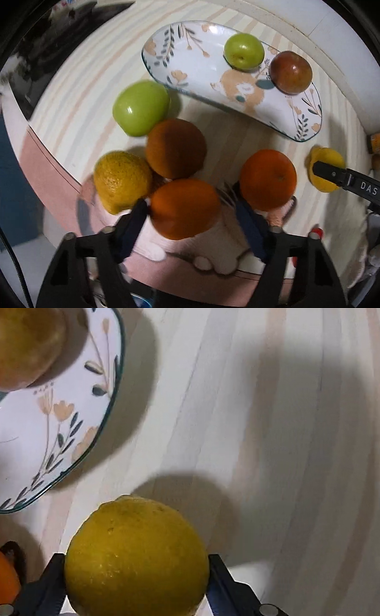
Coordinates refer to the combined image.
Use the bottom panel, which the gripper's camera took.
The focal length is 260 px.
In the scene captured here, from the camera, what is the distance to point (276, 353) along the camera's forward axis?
0.15 metres

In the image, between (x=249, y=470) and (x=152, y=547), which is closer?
(x=152, y=547)

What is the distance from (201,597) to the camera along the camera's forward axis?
9.2 cm

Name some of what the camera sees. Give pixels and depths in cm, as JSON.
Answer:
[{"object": "floral plate", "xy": [10, 454], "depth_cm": 13.7}, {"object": "red-brown fruit", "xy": [12, 340], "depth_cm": 9.8}, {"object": "yellow lemon", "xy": [137, 568], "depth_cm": 8.0}, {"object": "table", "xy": [285, 395], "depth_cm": 14.5}]

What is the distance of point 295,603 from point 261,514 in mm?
58

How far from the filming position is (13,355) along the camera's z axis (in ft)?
0.34

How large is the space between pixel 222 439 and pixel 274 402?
0.126 feet

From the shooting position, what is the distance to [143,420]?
145mm

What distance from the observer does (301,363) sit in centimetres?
14.7

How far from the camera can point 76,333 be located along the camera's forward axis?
5.55 inches

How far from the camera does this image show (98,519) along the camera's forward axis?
0.09m

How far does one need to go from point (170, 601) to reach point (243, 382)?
12.0 cm

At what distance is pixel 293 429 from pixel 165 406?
7.4 cm

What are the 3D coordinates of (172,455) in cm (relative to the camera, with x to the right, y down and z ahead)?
(-0.9, -0.3, 14.2)

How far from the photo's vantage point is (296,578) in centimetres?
13.0

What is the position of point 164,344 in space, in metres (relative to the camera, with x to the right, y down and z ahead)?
(-0.013, -0.074, 0.151)
